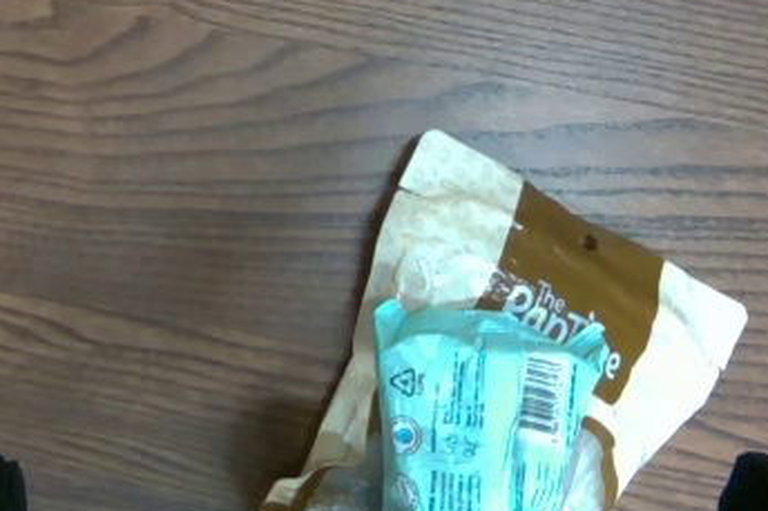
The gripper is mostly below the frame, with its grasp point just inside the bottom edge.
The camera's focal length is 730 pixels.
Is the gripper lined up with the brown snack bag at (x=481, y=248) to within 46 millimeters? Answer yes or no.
no
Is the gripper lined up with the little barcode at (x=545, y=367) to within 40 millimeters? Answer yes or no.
no
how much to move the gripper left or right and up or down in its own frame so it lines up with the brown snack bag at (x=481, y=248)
4.4 centimeters right / 4.9 centimeters down
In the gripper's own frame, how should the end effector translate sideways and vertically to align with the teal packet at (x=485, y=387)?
4.3 centimeters right / 8.1 centimeters down
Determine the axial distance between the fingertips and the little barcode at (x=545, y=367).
12.9 centimeters
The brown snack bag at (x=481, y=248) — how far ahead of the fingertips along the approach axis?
16.2 centimeters
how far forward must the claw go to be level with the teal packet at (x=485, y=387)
12.5 centimeters
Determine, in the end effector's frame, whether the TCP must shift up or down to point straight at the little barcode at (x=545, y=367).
down
